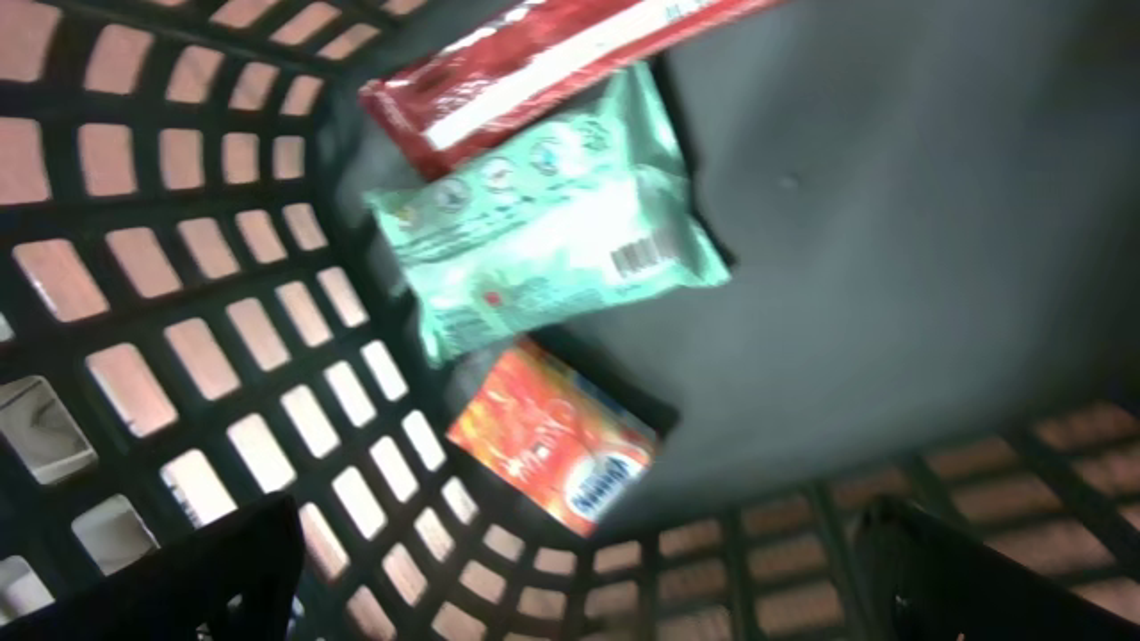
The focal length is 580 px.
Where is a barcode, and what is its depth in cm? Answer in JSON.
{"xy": [647, 251], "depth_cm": 20.4}
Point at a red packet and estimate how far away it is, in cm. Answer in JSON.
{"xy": [544, 428], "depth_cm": 23.1}
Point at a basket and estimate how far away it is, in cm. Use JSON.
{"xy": [219, 381], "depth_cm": 18.1}
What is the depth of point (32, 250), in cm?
14.7
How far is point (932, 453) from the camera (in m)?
0.219
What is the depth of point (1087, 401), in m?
0.206
